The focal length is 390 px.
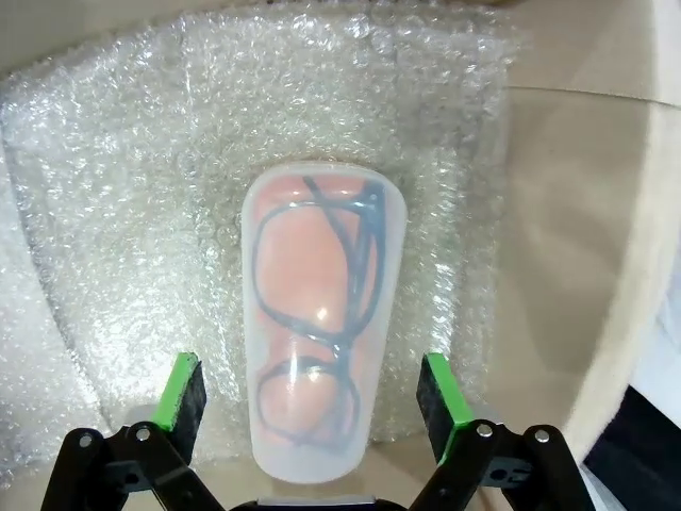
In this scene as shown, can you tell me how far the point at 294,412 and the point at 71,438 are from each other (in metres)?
0.112

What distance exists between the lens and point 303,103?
0.454 feet

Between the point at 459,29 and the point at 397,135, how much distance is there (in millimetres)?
49

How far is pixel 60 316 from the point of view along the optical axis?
0.158 meters

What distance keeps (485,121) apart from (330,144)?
0.061 metres

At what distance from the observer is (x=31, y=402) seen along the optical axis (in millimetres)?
175

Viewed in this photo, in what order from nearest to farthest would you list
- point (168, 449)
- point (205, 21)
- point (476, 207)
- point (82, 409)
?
point (168, 449) < point (205, 21) < point (476, 207) < point (82, 409)

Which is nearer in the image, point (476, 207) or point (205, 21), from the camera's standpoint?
point (205, 21)

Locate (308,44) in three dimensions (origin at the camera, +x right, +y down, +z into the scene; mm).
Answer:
(-12, -81, 128)

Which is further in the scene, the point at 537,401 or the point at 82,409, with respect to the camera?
the point at 82,409

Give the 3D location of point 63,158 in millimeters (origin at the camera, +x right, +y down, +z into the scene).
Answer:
(-118, -45, 130)

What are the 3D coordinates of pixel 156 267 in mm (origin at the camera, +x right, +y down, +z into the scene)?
(-81, 2, 157)

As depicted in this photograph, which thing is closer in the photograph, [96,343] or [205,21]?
[205,21]

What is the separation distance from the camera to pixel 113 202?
0.468 feet

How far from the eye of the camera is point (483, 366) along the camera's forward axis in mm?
168

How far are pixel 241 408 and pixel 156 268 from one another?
88mm

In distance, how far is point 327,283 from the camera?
0.471ft

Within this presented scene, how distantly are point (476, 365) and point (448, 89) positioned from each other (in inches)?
4.89

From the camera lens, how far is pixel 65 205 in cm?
13.9

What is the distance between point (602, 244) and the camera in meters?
0.094

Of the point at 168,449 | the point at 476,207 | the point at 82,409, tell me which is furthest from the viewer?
the point at 82,409

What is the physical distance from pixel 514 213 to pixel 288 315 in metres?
0.096

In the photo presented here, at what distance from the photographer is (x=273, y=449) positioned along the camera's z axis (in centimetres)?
18.7
